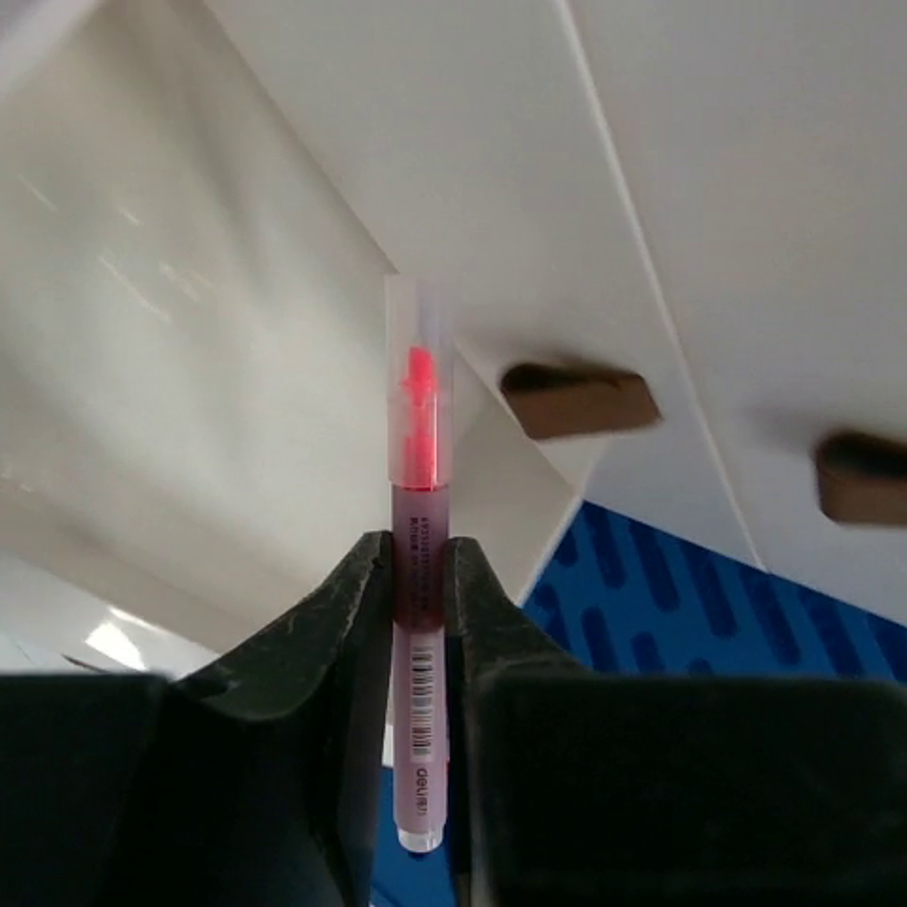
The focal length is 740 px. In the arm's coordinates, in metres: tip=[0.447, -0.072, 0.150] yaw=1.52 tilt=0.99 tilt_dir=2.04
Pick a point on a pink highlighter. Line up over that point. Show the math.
Pink highlighter: at (416, 473)
Spot straight below the gripper: (85, 401)
Gap right in the image: about -0.005 m (measured in the arm's xy plane; from this camera angle, the point appears right of the landing spot)
Gap up in the image: about 0.019 m (measured in the arm's xy plane; from this camera angle, the point appears below the landing spot)
Image right, in the arm's axes = (cos(yaw), sin(yaw)) = (cos(1.52), sin(1.52)) = (0.051, 0.999)
Image up, in the arm's axes = (-sin(yaw), cos(yaw)) = (-0.999, 0.051)
Move = gap right * image right + gap up * image up = -0.005 * (0.051, 0.999) + 0.019 * (-0.999, 0.051) = (-0.019, -0.004) m
Goal = tip + move = (0.447, -0.072) + (-0.019, -0.004) = (0.428, -0.076) m
Distance to move = sqrt((-0.019)^2 + (-0.004)^2) = 0.019 m
Lined up before the move (within 0.02 m)? 0.019 < 0.02, so yes
